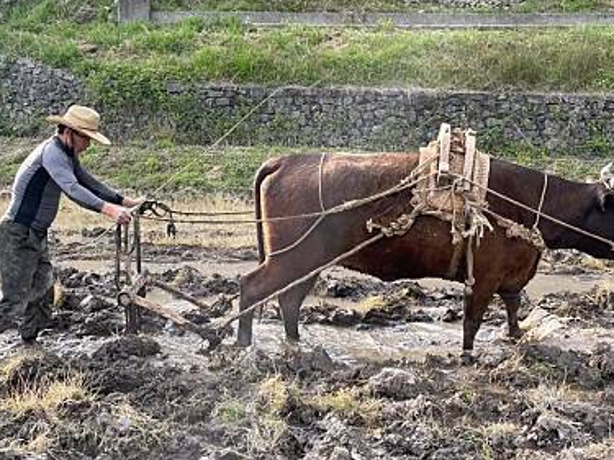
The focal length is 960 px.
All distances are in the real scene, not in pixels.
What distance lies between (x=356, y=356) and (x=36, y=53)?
47.0ft

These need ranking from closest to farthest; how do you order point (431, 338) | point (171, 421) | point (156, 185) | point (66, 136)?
point (171, 421)
point (66, 136)
point (431, 338)
point (156, 185)

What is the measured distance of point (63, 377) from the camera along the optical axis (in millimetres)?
6935

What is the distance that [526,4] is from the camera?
21.7m

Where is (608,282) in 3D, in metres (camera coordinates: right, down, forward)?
(3.53, 0.61, 11.25)

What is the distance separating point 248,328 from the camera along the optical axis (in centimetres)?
782

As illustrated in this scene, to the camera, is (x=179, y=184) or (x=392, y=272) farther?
(x=179, y=184)

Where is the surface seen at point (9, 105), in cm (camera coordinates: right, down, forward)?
(-633, -264, 2024)

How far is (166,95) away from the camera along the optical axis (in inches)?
737

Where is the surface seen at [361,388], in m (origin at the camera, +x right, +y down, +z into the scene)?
(0.39, 1.13, 6.92)

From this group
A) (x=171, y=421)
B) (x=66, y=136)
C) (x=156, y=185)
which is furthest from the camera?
(x=156, y=185)

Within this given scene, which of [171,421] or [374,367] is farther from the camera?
[374,367]

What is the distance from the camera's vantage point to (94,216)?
14.9 metres

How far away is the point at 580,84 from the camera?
18.2 meters

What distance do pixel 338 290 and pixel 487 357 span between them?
2731 mm

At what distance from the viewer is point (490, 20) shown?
2061cm

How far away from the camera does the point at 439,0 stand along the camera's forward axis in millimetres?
22146

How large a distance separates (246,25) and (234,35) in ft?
2.42

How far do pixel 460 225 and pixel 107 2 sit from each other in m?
16.1

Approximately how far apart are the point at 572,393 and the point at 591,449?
116cm

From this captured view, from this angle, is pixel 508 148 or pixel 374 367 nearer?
pixel 374 367

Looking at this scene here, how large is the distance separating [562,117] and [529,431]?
12.2m

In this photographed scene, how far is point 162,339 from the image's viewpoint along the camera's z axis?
8367 millimetres
